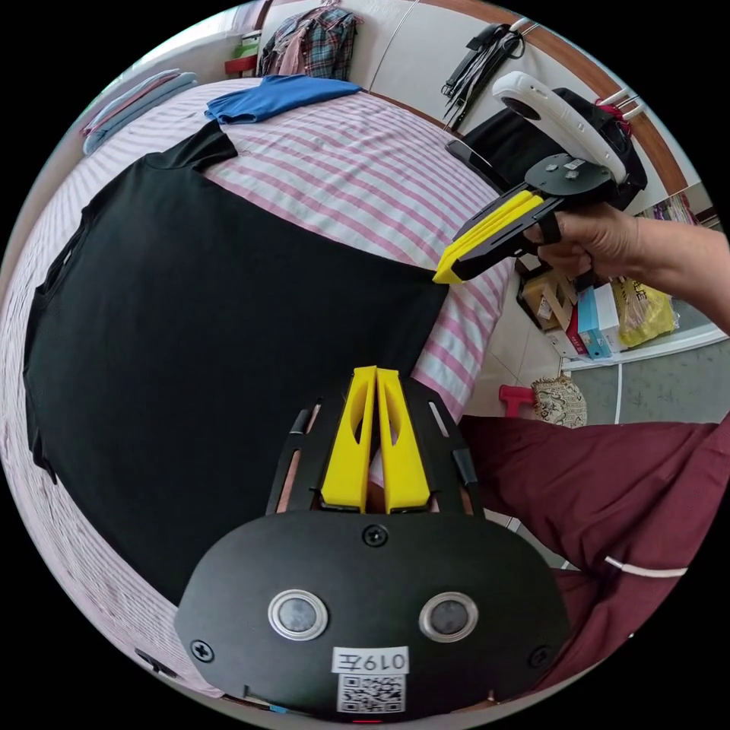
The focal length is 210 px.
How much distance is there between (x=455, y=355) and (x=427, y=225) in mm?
174

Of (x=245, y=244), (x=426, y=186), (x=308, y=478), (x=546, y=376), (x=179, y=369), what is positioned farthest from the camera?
(x=546, y=376)

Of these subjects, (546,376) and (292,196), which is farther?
(546,376)

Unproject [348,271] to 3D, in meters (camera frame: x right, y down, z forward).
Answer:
(-0.019, -0.098, 0.199)

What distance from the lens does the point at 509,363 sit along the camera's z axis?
104.6cm

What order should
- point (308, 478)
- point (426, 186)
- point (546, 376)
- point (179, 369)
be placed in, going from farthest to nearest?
point (546, 376), point (426, 186), point (179, 369), point (308, 478)

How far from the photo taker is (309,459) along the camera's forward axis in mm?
72

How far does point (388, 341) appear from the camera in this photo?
0.651 feet

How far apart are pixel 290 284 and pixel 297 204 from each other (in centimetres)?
11.7

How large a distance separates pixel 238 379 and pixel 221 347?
0.033 metres

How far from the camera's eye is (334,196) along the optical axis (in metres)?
0.211

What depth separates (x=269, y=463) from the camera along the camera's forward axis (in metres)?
0.160

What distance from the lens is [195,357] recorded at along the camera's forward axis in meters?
0.155

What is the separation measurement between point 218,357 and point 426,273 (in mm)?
224

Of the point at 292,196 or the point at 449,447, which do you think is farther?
the point at 292,196

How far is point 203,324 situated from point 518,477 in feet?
1.612

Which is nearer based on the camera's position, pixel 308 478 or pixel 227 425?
pixel 308 478

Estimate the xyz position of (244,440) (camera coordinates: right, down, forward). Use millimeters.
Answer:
(-105, 59, 157)

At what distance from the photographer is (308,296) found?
0.187 meters

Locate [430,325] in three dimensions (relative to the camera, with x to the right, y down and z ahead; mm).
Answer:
(64, -46, 209)

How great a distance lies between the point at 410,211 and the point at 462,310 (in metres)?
0.149

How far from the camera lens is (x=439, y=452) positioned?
7.5cm

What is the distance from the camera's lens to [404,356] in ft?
0.652
